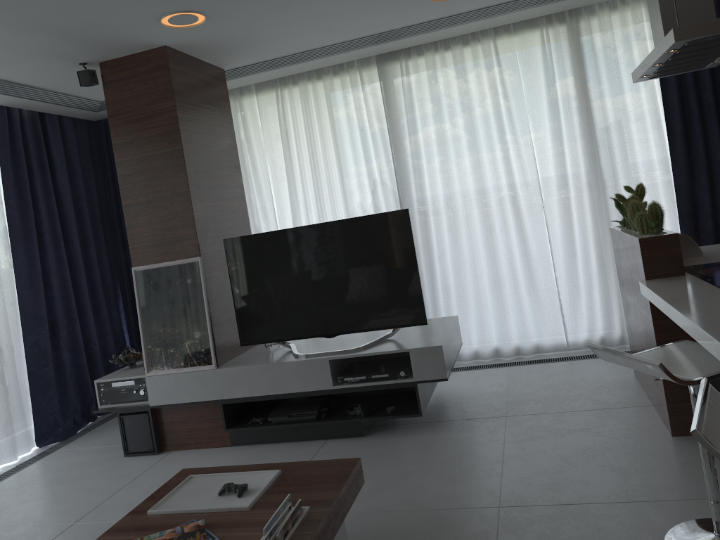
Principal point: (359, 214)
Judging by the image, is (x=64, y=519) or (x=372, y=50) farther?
(x=372, y=50)

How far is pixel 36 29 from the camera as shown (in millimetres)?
3315

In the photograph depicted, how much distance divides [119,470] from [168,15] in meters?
2.71

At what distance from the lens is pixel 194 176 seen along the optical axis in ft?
13.1

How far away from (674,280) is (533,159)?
6.79ft

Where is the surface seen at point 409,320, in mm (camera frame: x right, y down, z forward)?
(297, 637, 3721)

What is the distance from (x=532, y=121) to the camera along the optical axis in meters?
4.78

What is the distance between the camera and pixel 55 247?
4.98m

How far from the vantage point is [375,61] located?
16.8 ft

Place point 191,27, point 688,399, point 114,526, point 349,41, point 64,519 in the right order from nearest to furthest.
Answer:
point 114,526
point 688,399
point 64,519
point 191,27
point 349,41

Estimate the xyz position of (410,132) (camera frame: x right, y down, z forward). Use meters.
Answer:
(0.40, -0.66, 4.96)

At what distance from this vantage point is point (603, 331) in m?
4.72

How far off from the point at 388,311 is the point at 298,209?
5.96 ft

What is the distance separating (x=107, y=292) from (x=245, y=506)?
3.86 meters

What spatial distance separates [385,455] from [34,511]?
1.92 metres

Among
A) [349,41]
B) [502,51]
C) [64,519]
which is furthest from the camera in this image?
[502,51]

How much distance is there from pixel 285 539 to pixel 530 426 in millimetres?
1913

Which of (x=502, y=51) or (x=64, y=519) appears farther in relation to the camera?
(x=502, y=51)

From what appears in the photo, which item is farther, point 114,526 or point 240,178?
point 240,178

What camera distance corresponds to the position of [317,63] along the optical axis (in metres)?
4.95

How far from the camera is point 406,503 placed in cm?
275

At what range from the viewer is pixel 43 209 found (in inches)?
193

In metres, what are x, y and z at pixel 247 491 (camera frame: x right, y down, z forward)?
(-0.42, 1.03, 2.30)
